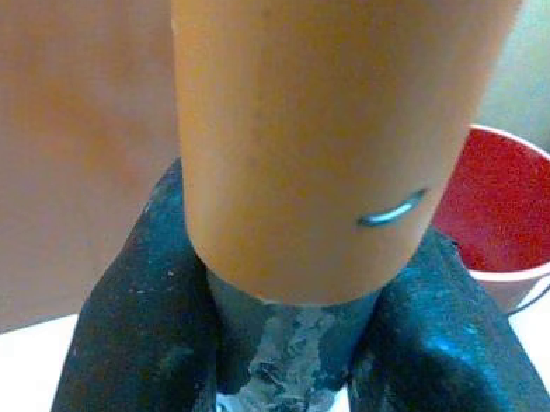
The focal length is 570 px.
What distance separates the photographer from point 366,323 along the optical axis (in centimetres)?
7.3

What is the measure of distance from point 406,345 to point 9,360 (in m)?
0.90

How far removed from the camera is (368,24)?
4.6 centimetres

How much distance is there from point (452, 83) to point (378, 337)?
1.26 inches

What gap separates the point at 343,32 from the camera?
4.7 centimetres

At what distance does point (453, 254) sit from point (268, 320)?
1.02 inches

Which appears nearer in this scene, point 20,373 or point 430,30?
point 430,30

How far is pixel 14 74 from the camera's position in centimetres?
55.7

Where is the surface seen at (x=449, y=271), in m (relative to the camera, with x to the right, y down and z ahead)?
(0.021, 0.008, 0.072)

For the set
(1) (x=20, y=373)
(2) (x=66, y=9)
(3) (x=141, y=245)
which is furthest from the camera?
(1) (x=20, y=373)

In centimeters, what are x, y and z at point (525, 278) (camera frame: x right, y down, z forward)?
(28.4, 8.1, 68.7)

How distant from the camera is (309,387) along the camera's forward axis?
7.9 centimetres

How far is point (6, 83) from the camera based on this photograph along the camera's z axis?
560 mm

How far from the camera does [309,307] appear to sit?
0.07 meters

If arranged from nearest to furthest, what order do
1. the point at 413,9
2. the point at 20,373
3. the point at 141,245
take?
the point at 413,9
the point at 141,245
the point at 20,373

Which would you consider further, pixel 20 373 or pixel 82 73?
pixel 20 373

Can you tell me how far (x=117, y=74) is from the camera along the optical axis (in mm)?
608

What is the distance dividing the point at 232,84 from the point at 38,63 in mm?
574

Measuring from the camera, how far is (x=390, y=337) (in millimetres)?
68

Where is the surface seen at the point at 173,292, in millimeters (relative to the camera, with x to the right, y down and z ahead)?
(-11, 10, 65)

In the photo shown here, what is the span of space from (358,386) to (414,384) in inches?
0.53

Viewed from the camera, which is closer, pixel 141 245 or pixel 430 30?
pixel 430 30
